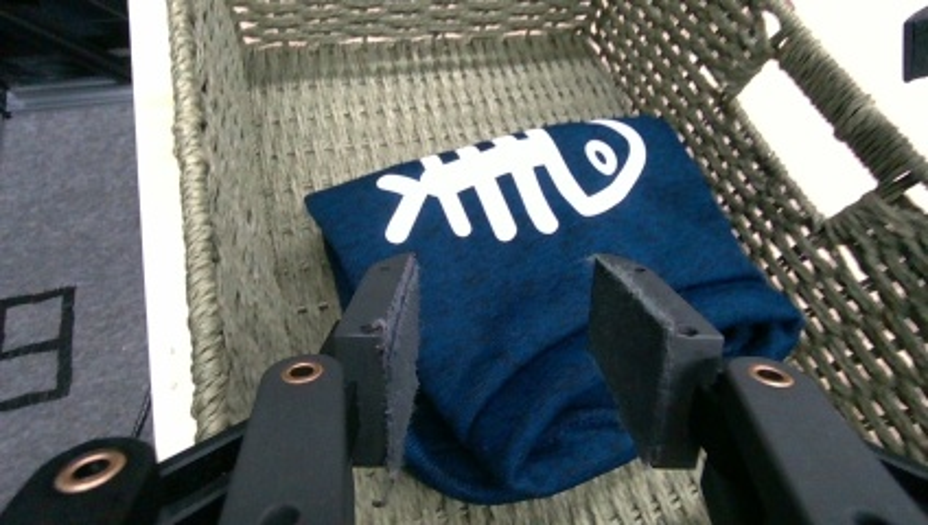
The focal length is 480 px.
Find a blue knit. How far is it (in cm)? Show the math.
Position in the image: (565, 191)
Opposite edges: (504, 137), (631, 459)
Apparent span = sqrt((631 - 504)^2 + (459 - 137)^2) = 346 px
Real span: about 15.6 cm
Depth = focal length * real span / apparent span = 480 * 15.6 / 346 = 21.6 cm
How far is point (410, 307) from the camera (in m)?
0.094
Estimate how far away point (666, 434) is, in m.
0.077
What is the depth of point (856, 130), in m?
0.199
